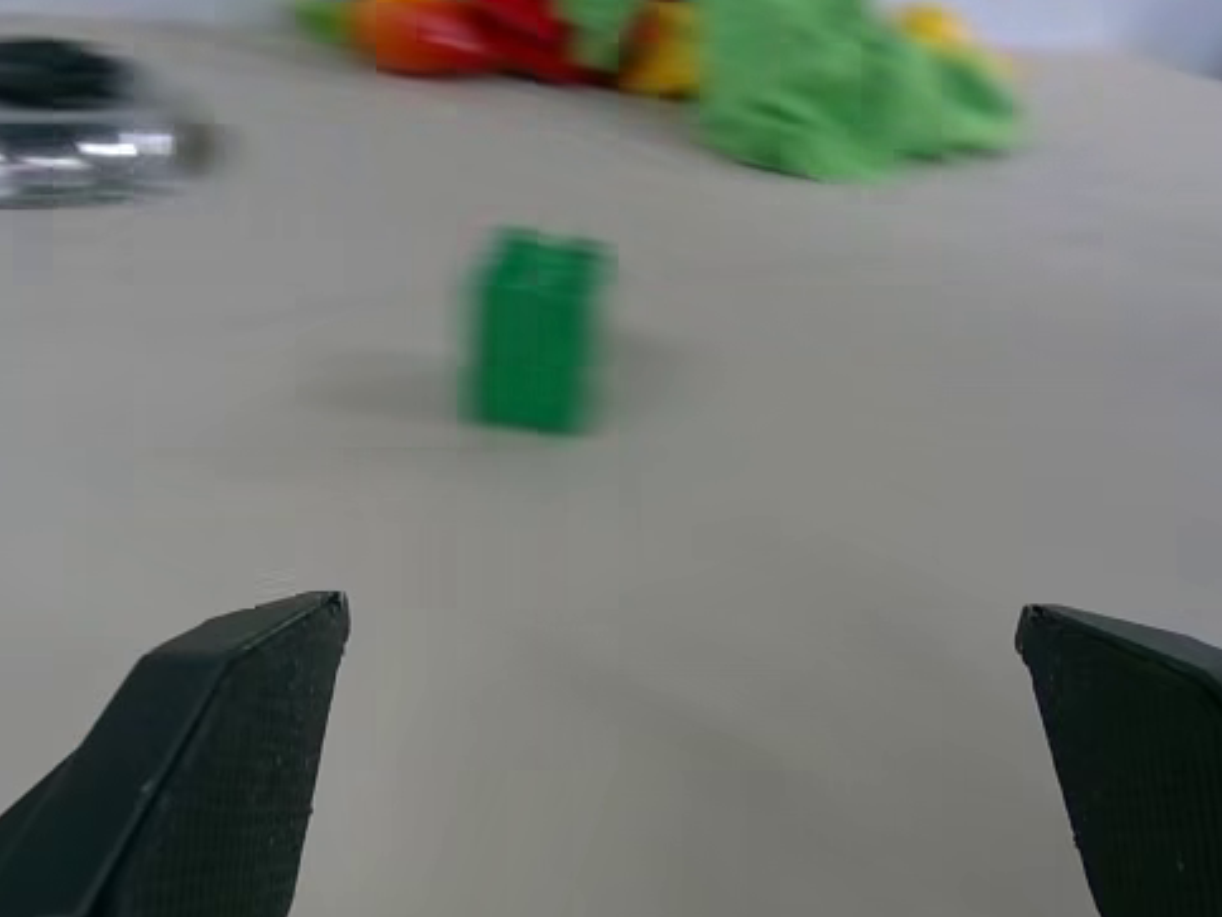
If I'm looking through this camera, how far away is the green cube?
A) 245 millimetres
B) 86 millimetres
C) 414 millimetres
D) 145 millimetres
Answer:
A
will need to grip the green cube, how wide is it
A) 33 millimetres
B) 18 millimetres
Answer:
A
